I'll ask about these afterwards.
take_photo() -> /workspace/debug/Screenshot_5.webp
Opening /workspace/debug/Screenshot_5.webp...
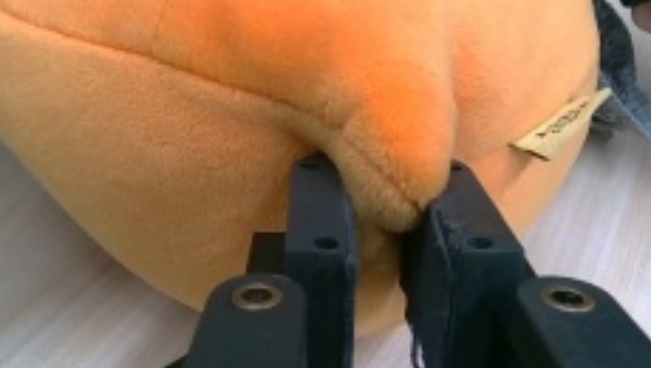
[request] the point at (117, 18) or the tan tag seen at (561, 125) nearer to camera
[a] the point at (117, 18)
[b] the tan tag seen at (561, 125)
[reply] a
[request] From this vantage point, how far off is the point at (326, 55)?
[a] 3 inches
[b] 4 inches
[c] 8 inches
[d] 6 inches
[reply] b
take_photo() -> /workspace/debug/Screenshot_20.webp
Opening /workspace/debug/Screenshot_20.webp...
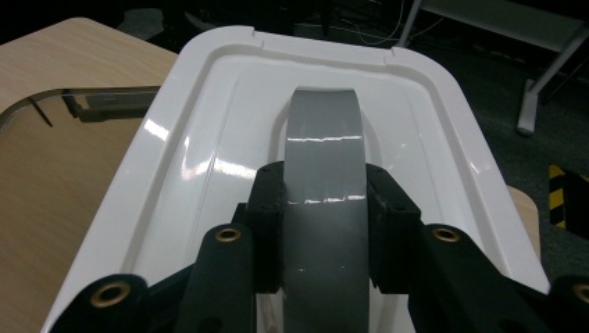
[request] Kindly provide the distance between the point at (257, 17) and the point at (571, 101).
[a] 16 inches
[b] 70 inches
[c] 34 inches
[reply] b
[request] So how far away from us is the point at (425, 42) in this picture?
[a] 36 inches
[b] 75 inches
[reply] b
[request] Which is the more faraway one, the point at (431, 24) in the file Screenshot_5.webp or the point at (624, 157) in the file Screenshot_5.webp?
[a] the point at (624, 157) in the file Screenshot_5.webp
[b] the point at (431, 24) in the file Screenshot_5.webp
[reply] a
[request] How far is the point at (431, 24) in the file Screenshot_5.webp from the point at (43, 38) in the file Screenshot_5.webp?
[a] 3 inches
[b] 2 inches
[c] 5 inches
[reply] a
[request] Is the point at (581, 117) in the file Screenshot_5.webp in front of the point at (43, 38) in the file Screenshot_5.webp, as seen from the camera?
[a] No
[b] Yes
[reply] a
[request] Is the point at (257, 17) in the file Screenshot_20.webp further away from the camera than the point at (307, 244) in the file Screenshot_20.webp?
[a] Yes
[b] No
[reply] a
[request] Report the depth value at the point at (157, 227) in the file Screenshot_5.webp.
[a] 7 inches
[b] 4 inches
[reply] b
